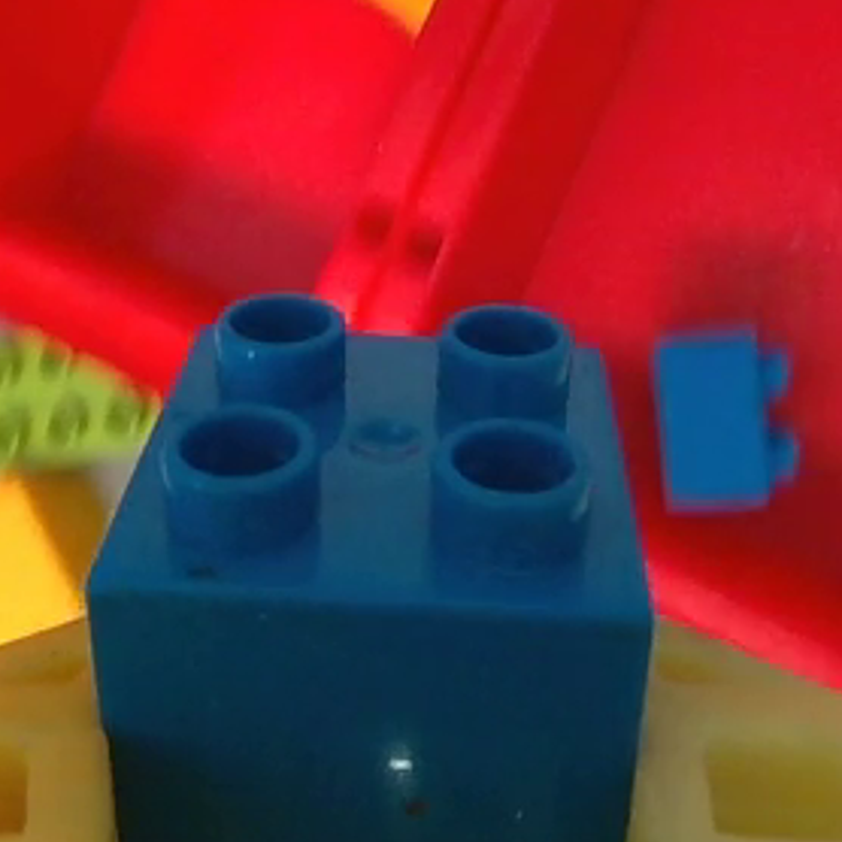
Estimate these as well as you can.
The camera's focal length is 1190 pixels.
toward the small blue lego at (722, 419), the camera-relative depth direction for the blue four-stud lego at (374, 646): farther
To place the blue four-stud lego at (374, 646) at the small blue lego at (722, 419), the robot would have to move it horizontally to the right in the image.
